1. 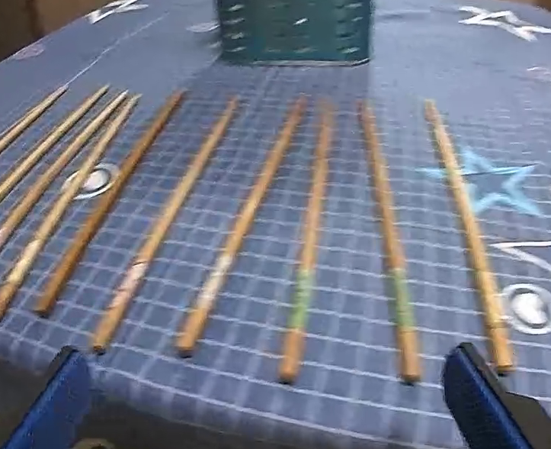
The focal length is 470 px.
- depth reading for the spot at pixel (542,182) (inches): 10.0
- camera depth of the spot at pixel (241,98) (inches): 14.2
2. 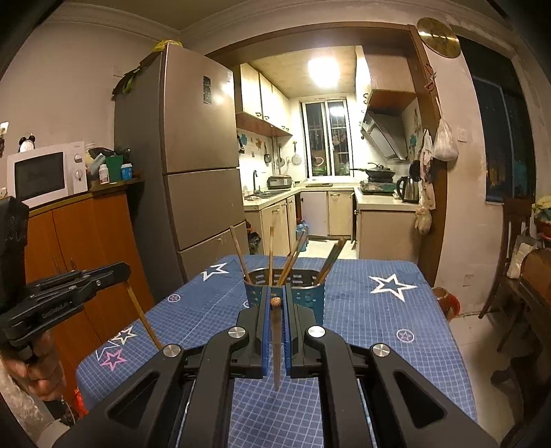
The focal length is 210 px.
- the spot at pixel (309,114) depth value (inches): 122.8
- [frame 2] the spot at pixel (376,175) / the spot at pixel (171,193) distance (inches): 74.0
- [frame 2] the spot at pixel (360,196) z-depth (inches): 71.4
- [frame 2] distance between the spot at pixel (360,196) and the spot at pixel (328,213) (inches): 45.9
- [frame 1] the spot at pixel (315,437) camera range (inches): 5.9
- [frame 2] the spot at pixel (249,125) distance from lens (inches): 91.2
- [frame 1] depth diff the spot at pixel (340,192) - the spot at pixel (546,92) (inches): -4.2
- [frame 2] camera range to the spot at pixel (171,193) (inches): 32.7
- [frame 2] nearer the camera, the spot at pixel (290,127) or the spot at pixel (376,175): spot at pixel (376,175)
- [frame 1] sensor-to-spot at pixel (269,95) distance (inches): 14.2
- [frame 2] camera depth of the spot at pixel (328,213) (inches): 117.3
